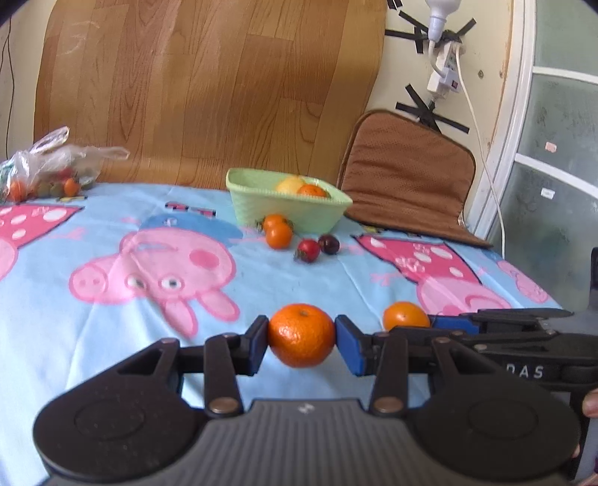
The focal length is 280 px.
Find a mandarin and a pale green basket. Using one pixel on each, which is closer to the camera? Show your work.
Mandarin: pixel (301, 335), depth ~ 13.5 cm
Pale green basket: pixel (287, 209), depth ~ 34.4 cm
Comparison: 13.5 < 34.4
Answer: mandarin
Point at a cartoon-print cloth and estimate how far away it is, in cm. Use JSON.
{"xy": [111, 336], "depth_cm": 15.0}
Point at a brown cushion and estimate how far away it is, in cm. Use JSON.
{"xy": [407, 175], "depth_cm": 59.2}
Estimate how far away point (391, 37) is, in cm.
44.3
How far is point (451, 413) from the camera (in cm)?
5.0
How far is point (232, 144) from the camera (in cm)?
50.7
